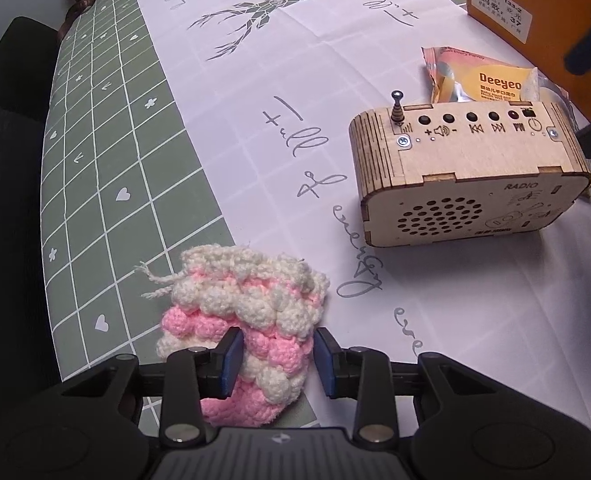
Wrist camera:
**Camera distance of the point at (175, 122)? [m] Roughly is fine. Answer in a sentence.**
The point at (175, 122) sits about 0.27 m away.

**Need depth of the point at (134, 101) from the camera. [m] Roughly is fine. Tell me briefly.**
About 0.30 m.

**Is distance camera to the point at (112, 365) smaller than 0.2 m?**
yes

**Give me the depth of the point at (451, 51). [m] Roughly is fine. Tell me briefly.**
0.19 m, roughly.

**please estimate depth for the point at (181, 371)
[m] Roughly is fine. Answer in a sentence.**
The depth is 0.09 m.

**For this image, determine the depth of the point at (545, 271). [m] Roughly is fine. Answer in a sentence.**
It's 0.16 m away.

